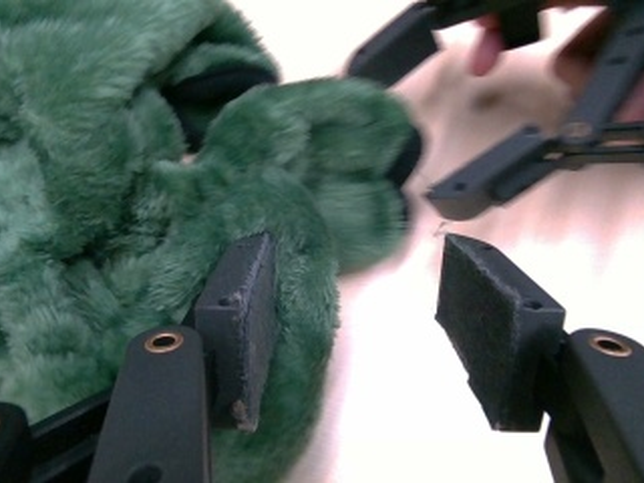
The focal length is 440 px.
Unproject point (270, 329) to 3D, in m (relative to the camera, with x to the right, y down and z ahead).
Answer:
(-0.011, 0.018, 0.092)

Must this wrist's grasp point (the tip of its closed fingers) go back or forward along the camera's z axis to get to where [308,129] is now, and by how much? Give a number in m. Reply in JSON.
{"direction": "forward", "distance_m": 0.026}

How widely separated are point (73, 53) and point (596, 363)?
0.15 meters

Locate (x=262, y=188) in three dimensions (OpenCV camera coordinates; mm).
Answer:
(-18, -16, 130)

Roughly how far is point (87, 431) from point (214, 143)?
91 millimetres

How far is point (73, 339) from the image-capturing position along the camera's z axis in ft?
0.39

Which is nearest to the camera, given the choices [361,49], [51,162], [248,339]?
[248,339]

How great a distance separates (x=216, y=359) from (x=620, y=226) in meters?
0.21

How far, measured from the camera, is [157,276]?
0.414 feet

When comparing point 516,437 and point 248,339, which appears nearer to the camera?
point 248,339

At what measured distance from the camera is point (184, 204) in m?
0.13

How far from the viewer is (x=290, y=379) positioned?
11.7 centimetres

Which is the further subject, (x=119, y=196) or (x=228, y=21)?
(x=228, y=21)

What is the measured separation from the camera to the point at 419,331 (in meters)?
0.16

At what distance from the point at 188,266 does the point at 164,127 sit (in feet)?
0.15

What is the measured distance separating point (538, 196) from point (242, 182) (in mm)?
149

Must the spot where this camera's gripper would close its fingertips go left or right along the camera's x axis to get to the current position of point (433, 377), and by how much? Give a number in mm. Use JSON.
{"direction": "right", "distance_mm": 30}

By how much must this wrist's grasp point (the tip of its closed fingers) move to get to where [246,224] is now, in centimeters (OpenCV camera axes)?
(-3.1, -1.2, 1.2)

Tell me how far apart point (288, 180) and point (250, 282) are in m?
0.06

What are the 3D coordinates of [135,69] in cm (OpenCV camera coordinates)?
(-5.5, -5.1, 12.8)

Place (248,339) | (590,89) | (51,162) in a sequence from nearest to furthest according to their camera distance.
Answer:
(248,339)
(51,162)
(590,89)

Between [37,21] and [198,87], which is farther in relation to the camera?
[198,87]

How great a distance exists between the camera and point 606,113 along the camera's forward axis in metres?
0.14

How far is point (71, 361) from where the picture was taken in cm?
10.9

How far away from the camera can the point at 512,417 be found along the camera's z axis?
7.7 centimetres

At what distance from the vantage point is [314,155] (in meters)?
0.15

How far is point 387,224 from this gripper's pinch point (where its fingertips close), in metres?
0.05
